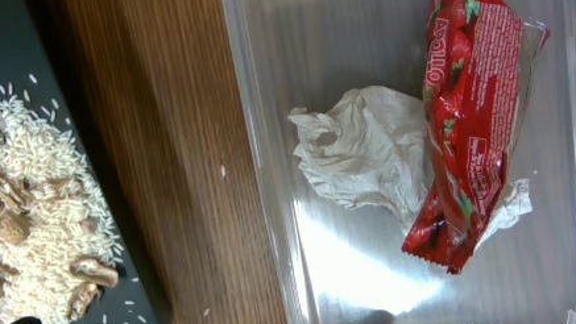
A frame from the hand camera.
The surface at (x=206, y=204) — depth?

About 251 mm

The surface at (x=87, y=108) — depth?

About 240 mm

The surface at (x=423, y=298) — depth?

About 263 mm

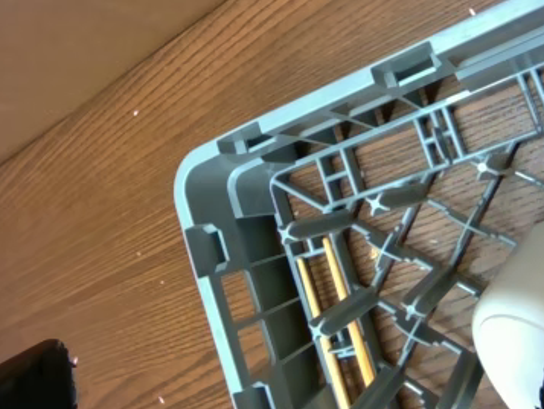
The surface at (x=540, y=197) — depth?

About 275 mm

The surface at (x=395, y=43) — depth?

About 319 mm

The surface at (x=473, y=370) — depth?

About 284 mm

